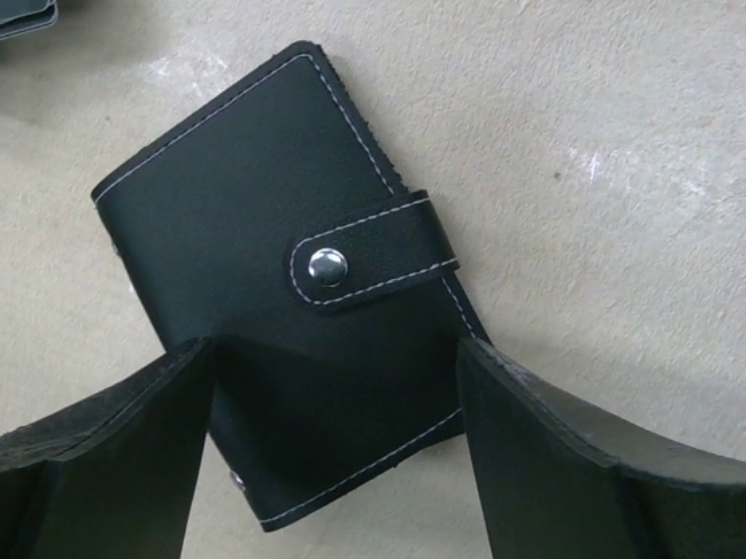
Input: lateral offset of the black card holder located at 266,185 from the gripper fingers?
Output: Left by 1.7 centimetres.
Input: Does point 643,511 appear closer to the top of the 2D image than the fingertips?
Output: No.
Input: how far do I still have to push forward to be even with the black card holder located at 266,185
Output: 2.8 centimetres.
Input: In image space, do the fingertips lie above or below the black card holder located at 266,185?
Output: Below.
